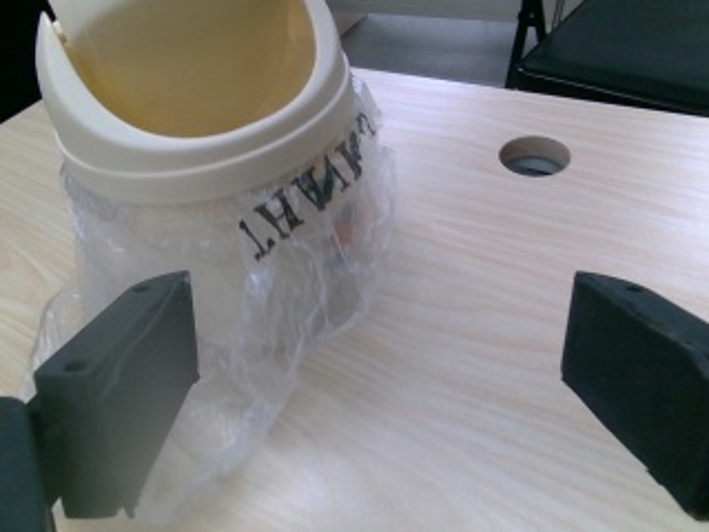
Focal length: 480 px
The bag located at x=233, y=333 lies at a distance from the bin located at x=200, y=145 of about 9.5 cm.
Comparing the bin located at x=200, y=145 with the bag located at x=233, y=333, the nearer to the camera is the bin.
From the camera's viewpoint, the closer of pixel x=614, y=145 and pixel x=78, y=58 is pixel x=78, y=58.
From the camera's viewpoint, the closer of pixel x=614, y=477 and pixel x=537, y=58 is pixel x=614, y=477.
